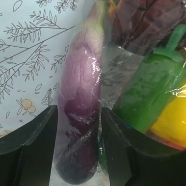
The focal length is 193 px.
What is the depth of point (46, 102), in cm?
19.6
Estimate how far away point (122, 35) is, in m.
0.140
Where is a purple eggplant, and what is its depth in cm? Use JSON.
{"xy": [79, 81], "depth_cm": 13.3}
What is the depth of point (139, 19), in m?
0.128
